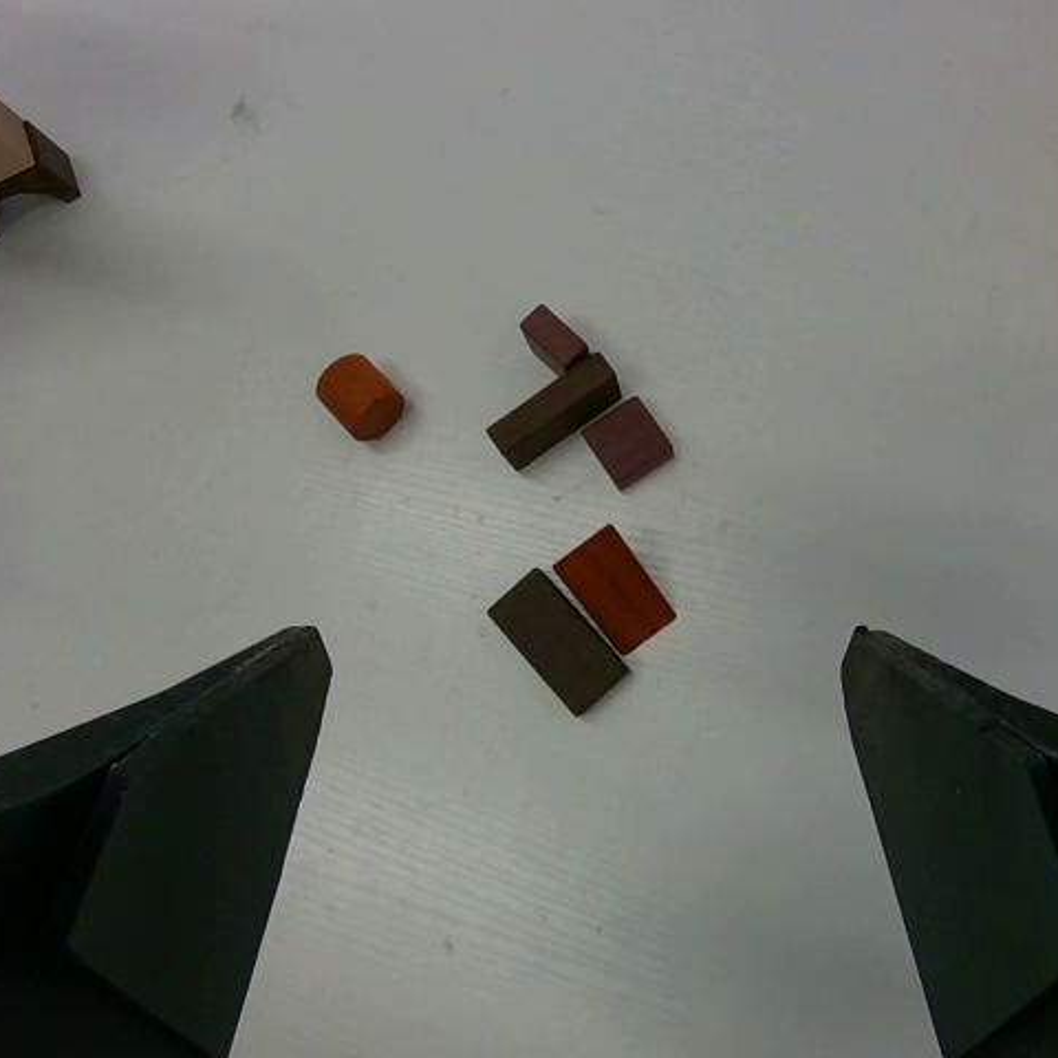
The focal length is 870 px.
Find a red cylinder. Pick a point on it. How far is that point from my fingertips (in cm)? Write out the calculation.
Where the fingertips would meet: pixel (579, 647), depth ≈ 14.9 cm
Red cylinder: pixel (360, 397), depth ≈ 38.1 cm
Forward = object depth − fingertip depth = 38.1 − 14.9 = 23.2 cm
Right of the fingertips ≈ -9.6 cm
Down from the fingertips ≈ -7.7 cm
Total distance = √(forward² + right² + down²) = √(23.2² + (-9.6)² + (-7.7)²) = 26.3 cm
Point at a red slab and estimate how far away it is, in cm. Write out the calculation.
Pixel: (613, 589)
Edge pixels: (584, 614), (644, 569)
Span in pixels = √((644 − 584)² + (614 − 569)²) = 75 px
Actual span ≈ 3.1 cm
Depth = focal length × actual span ÷ span in pixels = 870 × 3.1 ÷ 75 = 36.0 cm
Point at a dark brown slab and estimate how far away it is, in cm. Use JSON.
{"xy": [556, 642], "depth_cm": 36.4}
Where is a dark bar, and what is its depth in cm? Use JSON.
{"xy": [552, 413], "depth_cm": 36.7}
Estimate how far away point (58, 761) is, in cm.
8.7
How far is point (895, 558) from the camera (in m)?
0.36
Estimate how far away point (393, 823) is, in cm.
37.2
